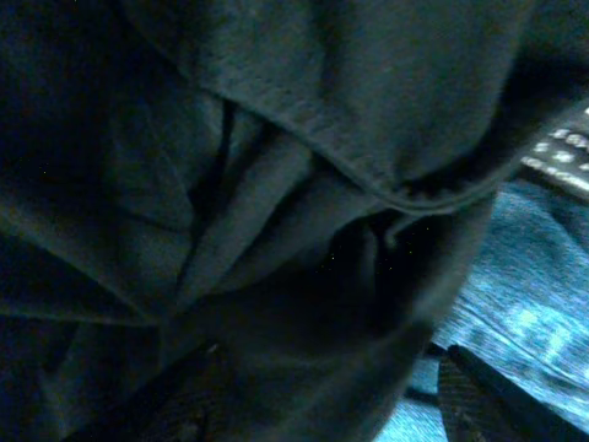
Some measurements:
[INFO] claw alignment to the black garment seen at (228, 163): Left 2 centimeters, up 5 centimeters.
[INFO] the black garment seen at (228, 163) distance from lens: 9 centimeters.
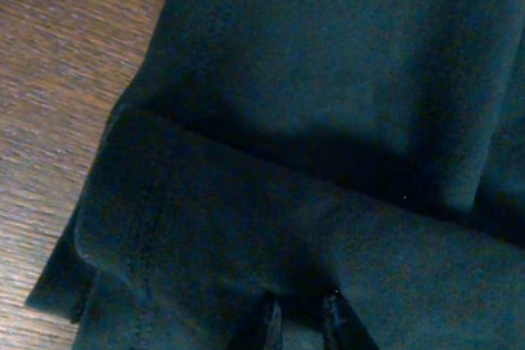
[INFO] claw alignment to the garment seen at (412, 125): Right 3 centimeters, up 3 centimeters.
[INFO] the garment seen at (412, 125) distance from lens: 11 centimeters.
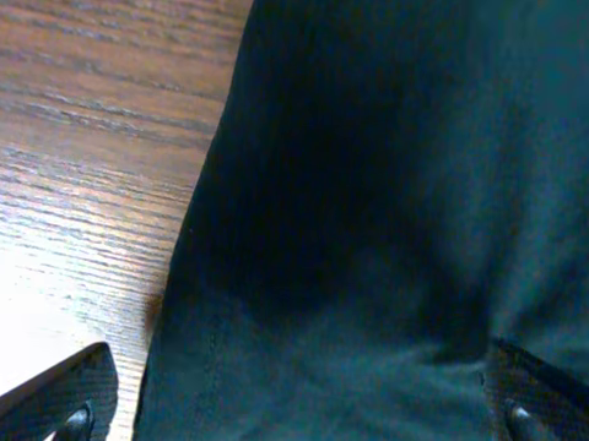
[INFO] claw alignment to the black garment seen at (442, 206): Right 3 centimeters, up 3 centimeters.
[INFO] the black garment seen at (442, 206) distance from lens: 10 centimeters.
